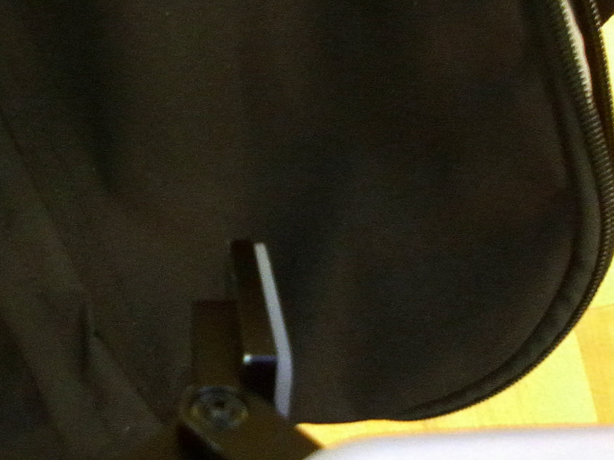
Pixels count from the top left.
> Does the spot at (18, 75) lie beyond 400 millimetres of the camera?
No
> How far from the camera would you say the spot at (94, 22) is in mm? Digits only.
282
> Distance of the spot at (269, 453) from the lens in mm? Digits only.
97
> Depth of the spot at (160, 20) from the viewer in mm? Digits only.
278
